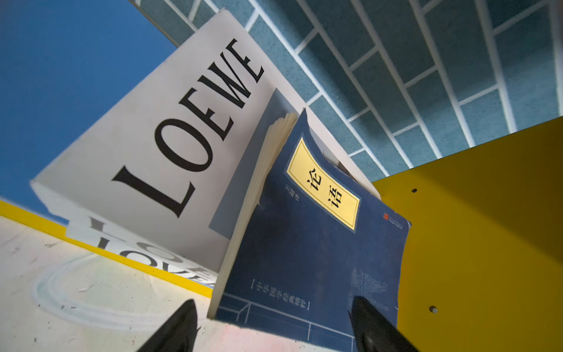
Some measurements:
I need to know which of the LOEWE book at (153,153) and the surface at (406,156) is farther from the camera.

The surface at (406,156), I'd say.

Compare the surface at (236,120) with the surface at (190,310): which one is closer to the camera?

I'd say the surface at (190,310).

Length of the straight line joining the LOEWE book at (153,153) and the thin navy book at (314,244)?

~12.0 cm

